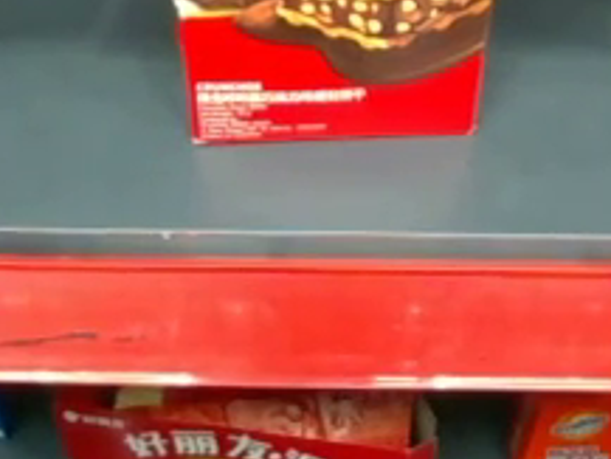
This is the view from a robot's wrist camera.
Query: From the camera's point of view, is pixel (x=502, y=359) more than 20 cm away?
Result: Yep
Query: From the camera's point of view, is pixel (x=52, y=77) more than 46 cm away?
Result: Nope
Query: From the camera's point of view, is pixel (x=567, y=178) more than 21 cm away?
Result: Yep
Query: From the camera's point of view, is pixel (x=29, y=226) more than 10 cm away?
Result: Yep
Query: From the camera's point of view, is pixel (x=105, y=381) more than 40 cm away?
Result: Nope
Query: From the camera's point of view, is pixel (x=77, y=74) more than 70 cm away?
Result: Nope
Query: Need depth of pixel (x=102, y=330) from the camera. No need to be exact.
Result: 29 cm
